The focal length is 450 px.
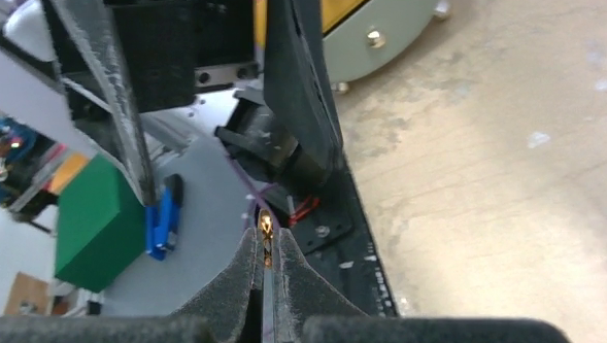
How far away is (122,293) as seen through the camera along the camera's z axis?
0.716 metres

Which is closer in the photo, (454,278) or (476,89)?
(454,278)

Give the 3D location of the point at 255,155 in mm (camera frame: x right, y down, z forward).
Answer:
(-50, -16, 456)

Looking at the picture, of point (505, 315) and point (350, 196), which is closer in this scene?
point (505, 315)

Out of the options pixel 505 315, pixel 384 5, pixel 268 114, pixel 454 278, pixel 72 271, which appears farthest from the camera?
pixel 72 271

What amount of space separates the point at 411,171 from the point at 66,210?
2.116ft

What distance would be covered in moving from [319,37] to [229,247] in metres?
0.462

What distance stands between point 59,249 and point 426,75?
2.118ft

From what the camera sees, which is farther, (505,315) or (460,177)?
(460,177)

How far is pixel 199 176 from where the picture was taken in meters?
0.741

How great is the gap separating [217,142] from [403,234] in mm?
405

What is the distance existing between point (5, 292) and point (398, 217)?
251.2 cm

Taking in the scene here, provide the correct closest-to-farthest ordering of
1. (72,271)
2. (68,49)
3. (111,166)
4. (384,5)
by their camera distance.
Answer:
(68,49), (384,5), (72,271), (111,166)

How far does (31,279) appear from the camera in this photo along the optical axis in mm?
2275

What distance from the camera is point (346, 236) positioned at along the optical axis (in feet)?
1.623

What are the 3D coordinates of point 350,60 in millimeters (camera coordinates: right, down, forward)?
(57, -135, 556)

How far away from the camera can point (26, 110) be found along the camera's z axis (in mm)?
891

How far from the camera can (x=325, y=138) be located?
0.171m

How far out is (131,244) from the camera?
712 millimetres

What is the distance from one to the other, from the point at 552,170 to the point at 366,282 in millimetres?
196

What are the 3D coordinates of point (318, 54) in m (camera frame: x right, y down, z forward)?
(0.006, -0.046, 0.179)

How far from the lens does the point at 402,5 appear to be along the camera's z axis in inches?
20.48

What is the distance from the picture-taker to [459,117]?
19.09 inches
